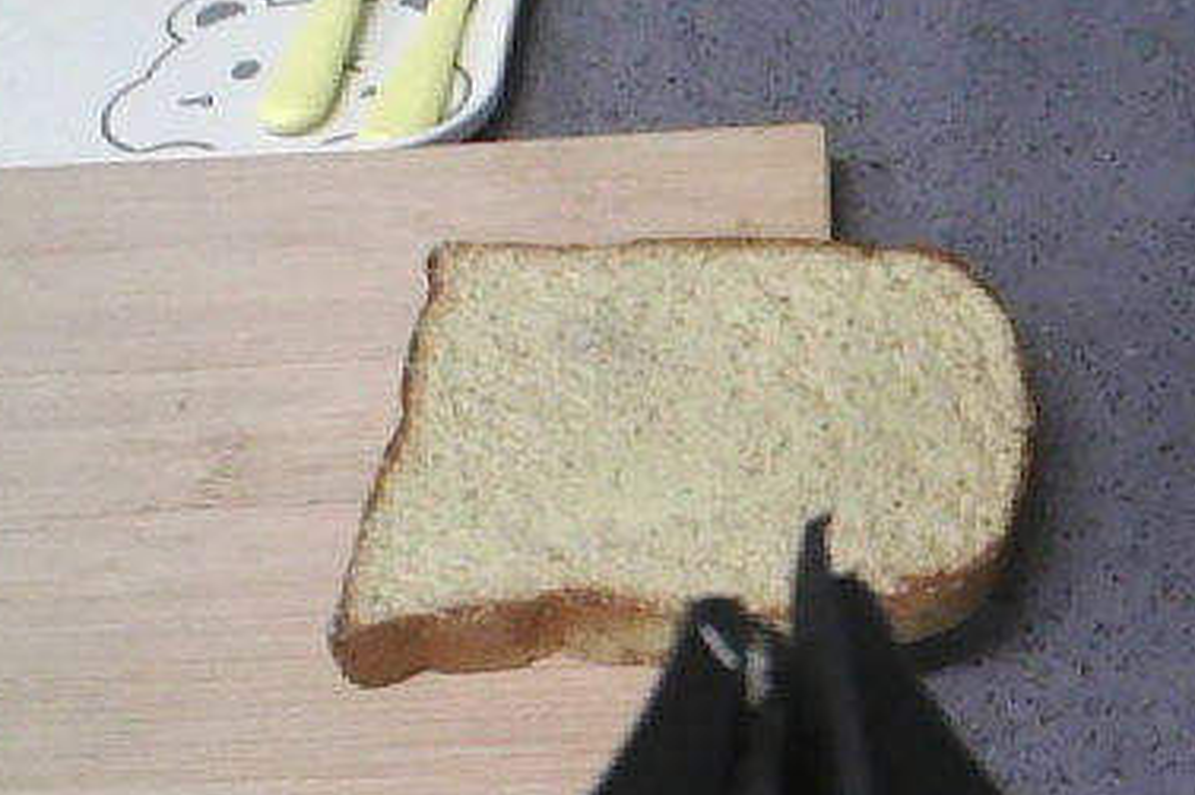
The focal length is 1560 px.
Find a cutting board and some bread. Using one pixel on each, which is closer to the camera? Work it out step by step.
Cutting board: pixel (77, 787), depth ≈ 30.7 cm
Bread: pixel (632, 416), depth ≈ 34.3 cm
Compare the depths: 30.7 < 34.3
Closer: cutting board
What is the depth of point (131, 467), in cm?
36.7
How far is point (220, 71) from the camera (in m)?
0.51
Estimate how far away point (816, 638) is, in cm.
10.3
